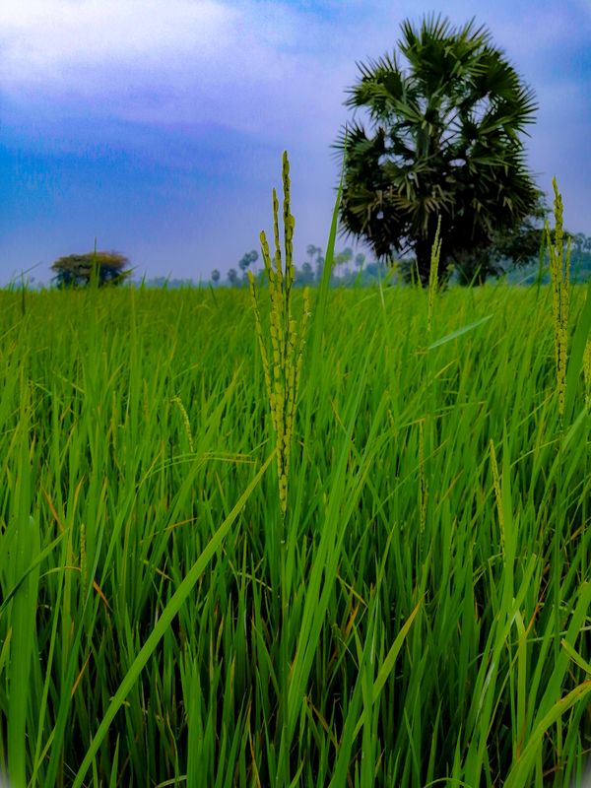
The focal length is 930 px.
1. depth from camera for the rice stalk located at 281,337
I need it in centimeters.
58.1 centimeters
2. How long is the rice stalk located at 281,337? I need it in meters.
0.230 meters
